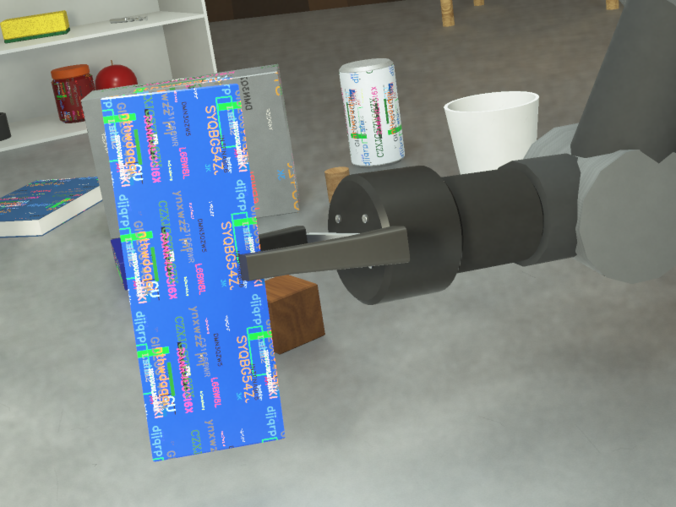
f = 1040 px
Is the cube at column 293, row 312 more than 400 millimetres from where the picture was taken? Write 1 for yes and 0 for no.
1

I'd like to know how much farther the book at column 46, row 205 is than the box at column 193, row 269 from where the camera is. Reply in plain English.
Estimated 696 millimetres.

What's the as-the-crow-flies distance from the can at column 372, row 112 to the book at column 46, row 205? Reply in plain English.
Close to 397 millimetres.

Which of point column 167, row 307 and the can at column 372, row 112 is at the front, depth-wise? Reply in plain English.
I'd say point column 167, row 307.

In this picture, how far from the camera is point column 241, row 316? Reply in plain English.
Close to 525 millimetres.

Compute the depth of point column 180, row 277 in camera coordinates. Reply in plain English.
I'd estimate 517 millimetres.

